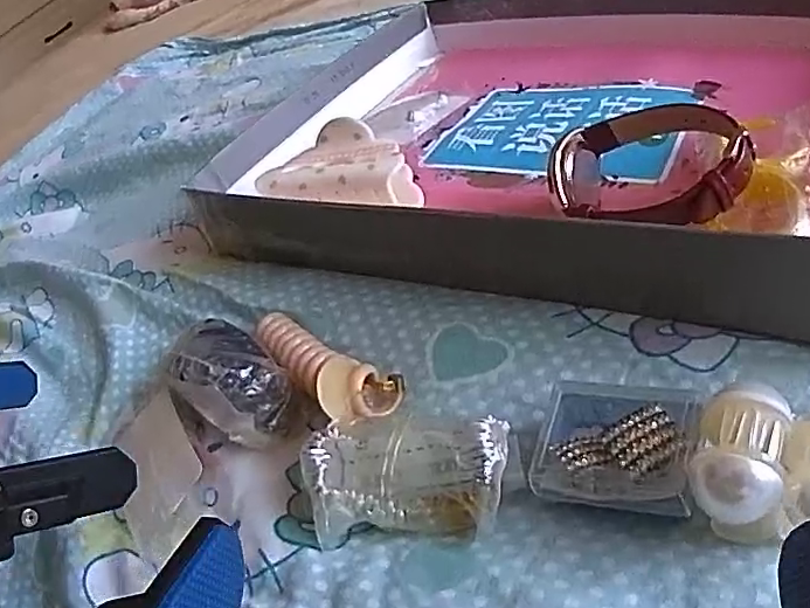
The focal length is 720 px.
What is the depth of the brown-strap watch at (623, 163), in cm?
25.8
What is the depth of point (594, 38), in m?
0.402
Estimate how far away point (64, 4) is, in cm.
189.3
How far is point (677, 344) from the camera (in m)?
0.223
